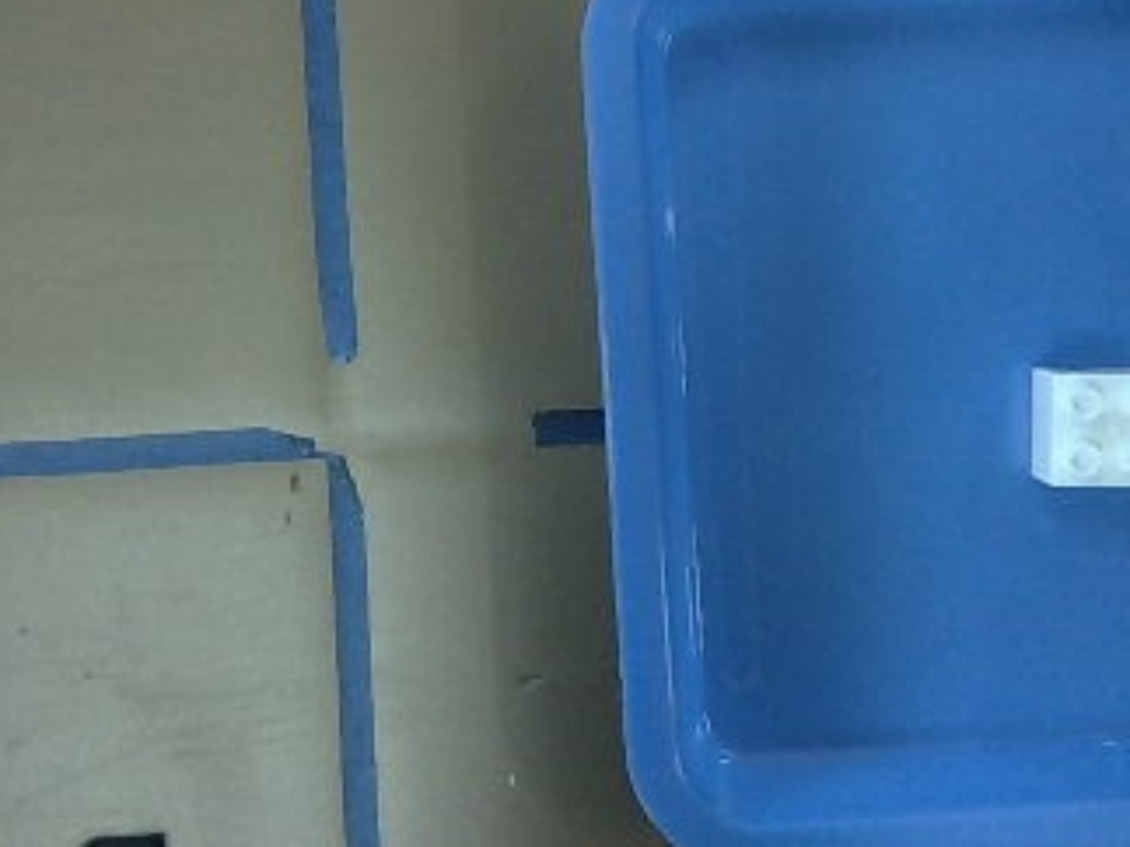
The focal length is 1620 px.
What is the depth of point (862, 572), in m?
0.476
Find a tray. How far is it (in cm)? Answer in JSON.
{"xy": [928, 152], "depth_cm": 47.5}
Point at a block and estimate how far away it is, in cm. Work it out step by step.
Location: (1096, 418)
Edge pixels: (1100, 372), (1100, 484)
Size in pixels = 484 - 372 = 112 px
Real size: about 3.2 cm
Depth = focal length * real size / size in pixels = 1620 * 3.2 / 112 = 46.3 cm
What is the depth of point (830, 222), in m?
0.475
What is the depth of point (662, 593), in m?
0.445
